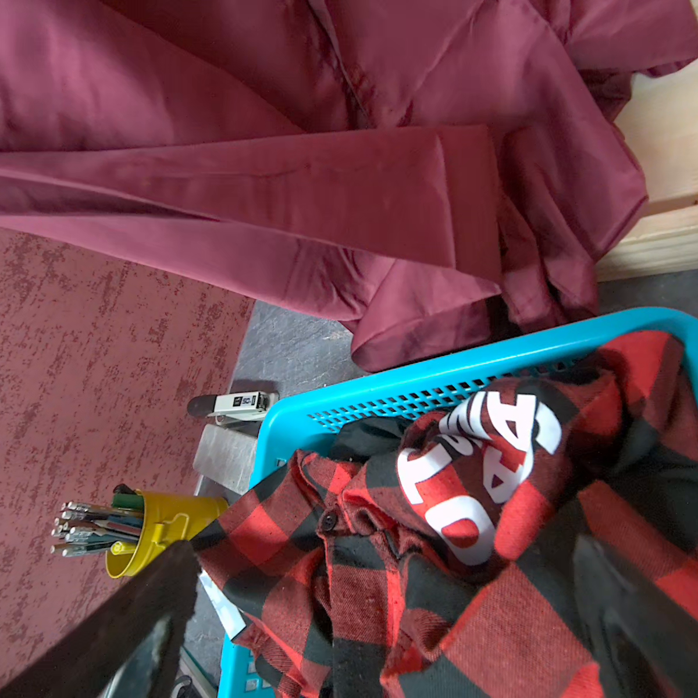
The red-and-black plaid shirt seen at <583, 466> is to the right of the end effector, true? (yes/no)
yes
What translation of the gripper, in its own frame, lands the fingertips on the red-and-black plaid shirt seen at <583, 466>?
9.5 cm to the right, then 4.5 cm down, then 8.0 cm forward
